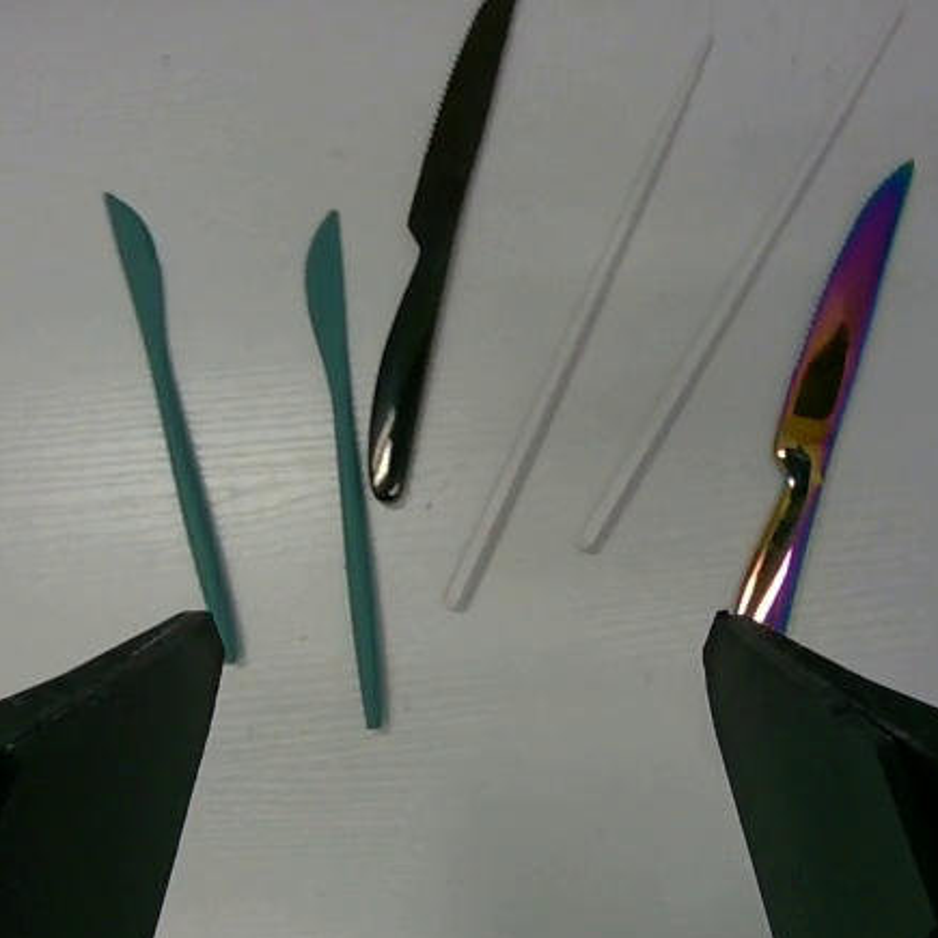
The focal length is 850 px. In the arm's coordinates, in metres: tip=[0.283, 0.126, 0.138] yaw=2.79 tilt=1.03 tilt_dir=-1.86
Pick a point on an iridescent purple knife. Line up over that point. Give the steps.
Iridescent purple knife: pixel (820, 387)
Spot straight below the gripper: (504, 647)
Error right in the image ≈ 0.107 m
Error up in the image ≈ 0.085 m
Image right, in the arm's axes = (cos(yaw), sin(yaw)) = (cos(2.79), sin(2.79)) = (-0.939, 0.344)
Image up, in the arm's axes = (-sin(yaw), cos(yaw)) = (-0.344, -0.939)
Move = error right × image right + error up × image up = 0.107 × (-0.939, 0.344) + 0.085 × (-0.344, -0.939) = (-0.130, -0.043) m
New position = tip + move = (0.283, 0.126) + (-0.130, -0.043) = (0.153, 0.083) m
Distance to move = √((-0.130)² + (-0.043)²) = 0.137 m
Lined up before moving (within 0.02 m)? 0.137 ≥ 0.02, so no
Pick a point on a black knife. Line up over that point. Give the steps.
Black knife: pixel (451, 156)
Spot straight below the gripper: (504, 647)
Error right in the image ≈ -0.017 m
Error up in the image ≈ 0.178 m
Image right, in the arm's axes = (cos(yaw), sin(yaw)) = (cos(2.79), sin(2.79)) = (-0.939, 0.344)
Image up, in the arm's axes = (-sin(yaw), cos(yaw)) = (-0.344, -0.939)
Move = error right × image right + error up × image up = -0.017 × (-0.939, 0.344) + 0.178 × (-0.344, -0.939) = (-0.045, -0.173) m
New position = tip + move = (0.283, 0.126) + (-0.045, -0.173) = (0.238, -0.047) m
Distance to move = √((-0.045)² + (-0.173)²) = 0.179 m
Lined up before moving (within 0.02 m)? 0.179 ≥ 0.02, so no
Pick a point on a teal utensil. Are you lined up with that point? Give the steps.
Teal utensil: pixel (326, 307)
Spot straight below the gripper: (504, 647)
Error right in the image ≈ -0.063 m
Error up in the image ≈ 0.123 m
Image right, in the arm's axes = (cos(yaw), sin(yaw)) = (cos(2.79), sin(2.79)) = (-0.939, 0.344)
Image up, in the arm's axes = (-sin(yaw), cos(yaw)) = (-0.344, -0.939)
Move = error right × image right + error up × image up = -0.063 × (-0.939, 0.344) + 0.123 × (-0.344, -0.939) = (0.017, -0.137) m
New position = tip + move = (0.283, 0.126) + (0.017, -0.137) = (0.300, -0.011) m
Distance to move = √(0.017² + (-0.137)²) = 0.138 m
Lined up (within 0.02 m)? 0.138 ≥ 0.02, so no
